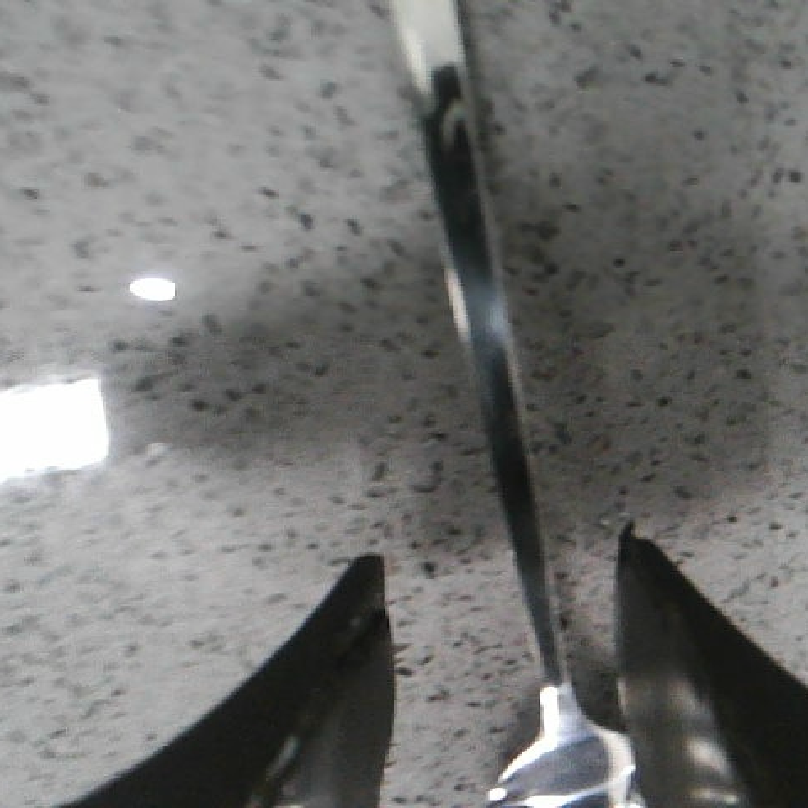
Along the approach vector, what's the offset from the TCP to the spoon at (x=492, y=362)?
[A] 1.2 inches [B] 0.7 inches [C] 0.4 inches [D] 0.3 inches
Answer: [A] 1.2 inches
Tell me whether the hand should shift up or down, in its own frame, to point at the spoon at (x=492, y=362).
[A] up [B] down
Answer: [A] up
